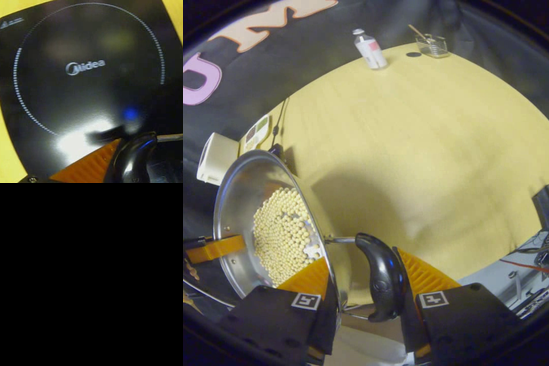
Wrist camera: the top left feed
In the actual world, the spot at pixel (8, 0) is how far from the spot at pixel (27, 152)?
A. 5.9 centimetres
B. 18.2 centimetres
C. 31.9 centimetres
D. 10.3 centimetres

C. 31.9 centimetres

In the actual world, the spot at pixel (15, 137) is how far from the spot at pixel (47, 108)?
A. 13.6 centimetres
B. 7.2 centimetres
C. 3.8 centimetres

B. 7.2 centimetres

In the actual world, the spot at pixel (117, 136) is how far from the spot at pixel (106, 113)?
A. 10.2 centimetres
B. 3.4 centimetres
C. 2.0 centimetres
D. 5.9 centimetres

B. 3.4 centimetres

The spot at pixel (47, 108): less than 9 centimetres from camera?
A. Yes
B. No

B. No

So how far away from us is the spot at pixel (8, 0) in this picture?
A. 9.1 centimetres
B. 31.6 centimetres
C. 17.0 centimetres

B. 31.6 centimetres

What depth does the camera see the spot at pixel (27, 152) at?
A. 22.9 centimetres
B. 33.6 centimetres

A. 22.9 centimetres

